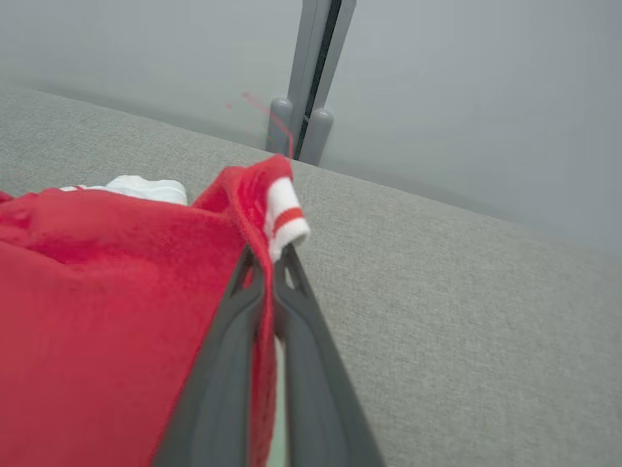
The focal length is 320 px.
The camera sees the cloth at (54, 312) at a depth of fifteen centimetres.
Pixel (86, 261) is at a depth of seventeen centimetres.
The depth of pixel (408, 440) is nineteen centimetres.
